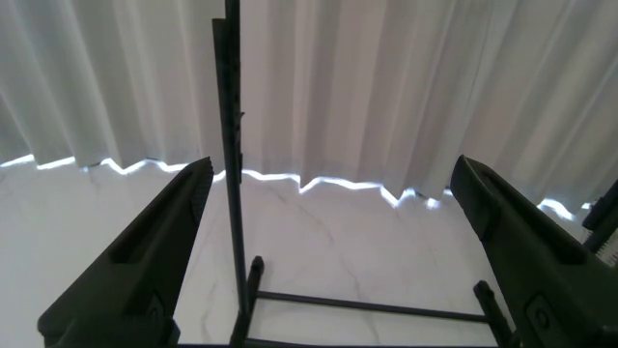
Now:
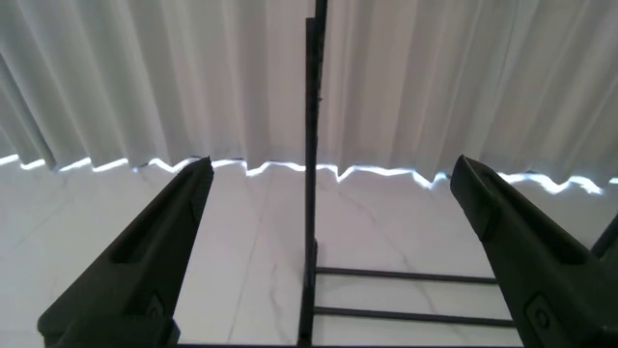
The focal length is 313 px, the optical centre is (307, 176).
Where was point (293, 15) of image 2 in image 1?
[252, 13]
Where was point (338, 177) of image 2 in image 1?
[300, 189]
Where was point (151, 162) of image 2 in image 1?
[103, 162]
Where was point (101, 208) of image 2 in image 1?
[35, 211]
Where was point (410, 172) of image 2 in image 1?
[378, 187]
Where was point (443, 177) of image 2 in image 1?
[412, 194]
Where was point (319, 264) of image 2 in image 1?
[261, 287]
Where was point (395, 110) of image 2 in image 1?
[362, 121]
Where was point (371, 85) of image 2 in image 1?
[337, 93]
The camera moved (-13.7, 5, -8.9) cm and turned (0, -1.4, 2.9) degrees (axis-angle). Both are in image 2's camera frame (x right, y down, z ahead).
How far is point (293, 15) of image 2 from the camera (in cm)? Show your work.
Match in image 1: (252, 13)
Lens distortion: small
With the camera's turn undone = (252, 13) rotated by (0, 1.4, -2.9) degrees = (252, 16)
Parallax in x = 252 − 293 = -41 px
Pixels from centre = 252 − 307 = -55 px
Depth = (focal length × move right − pixels from centre × move ahead) / parallax = (313 × (-13.7) − (-55) × (-8.9)) / (-41) = (-4288.1 − 489.5) / (-41) = -4777.6 / (-41) = 116.5 cm
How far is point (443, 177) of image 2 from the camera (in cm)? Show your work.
Match in image 1: (412, 194)
Lens distortion: small
With the camera's turn undone = (412, 194) rotated by (0, 1.4, -2.9) degrees = (421, 189)
Parallax in x = 421 − 443 = -22 px
Pixels from centre = 421 − 307 = 114 px
Depth = (focal length × move right − pixels from centre × move ahead) / parallax = (313 × (-13.7) − 114 × (-8.9)) / (-22) = (-4288.1 − (-1014.6)) / (-22) = -3273.5 / (-22) = 148.8 cm
